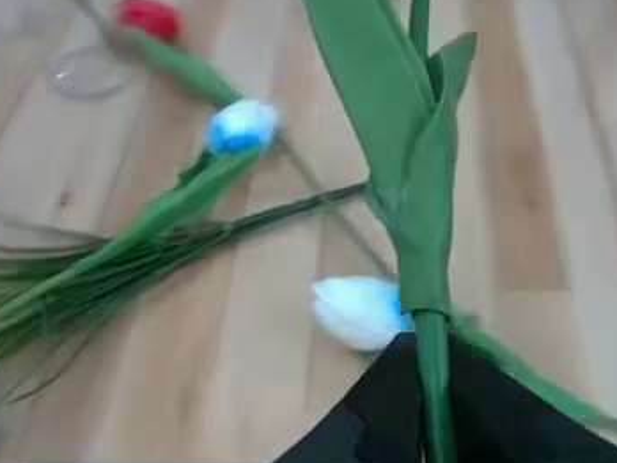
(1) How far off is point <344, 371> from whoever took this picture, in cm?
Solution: 26.6
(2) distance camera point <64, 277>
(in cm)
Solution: 27.5
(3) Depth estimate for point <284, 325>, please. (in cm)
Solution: 28.2
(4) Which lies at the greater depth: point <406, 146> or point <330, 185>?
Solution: point <330, 185>
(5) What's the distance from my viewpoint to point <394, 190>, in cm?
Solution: 10.3
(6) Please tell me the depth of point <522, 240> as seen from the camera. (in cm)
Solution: 30.7
